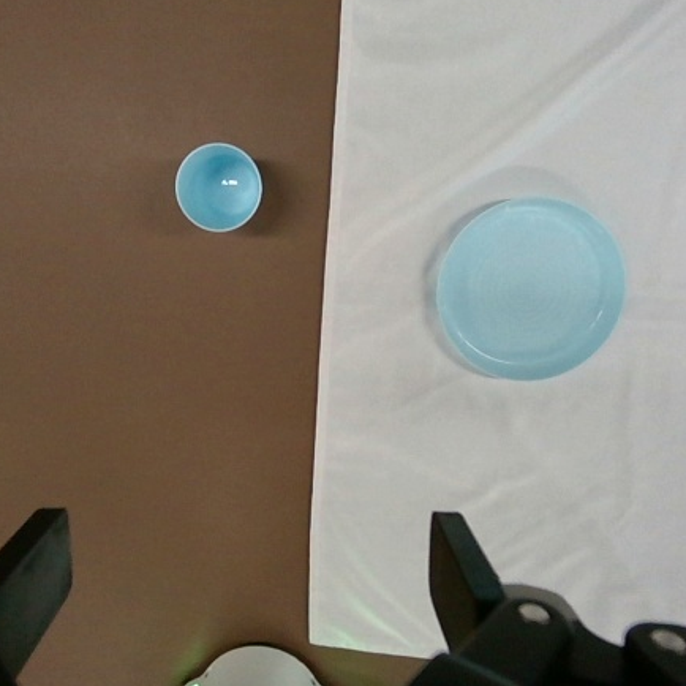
A gripper closing on the blue cup needs an opening of about 0.085 m.
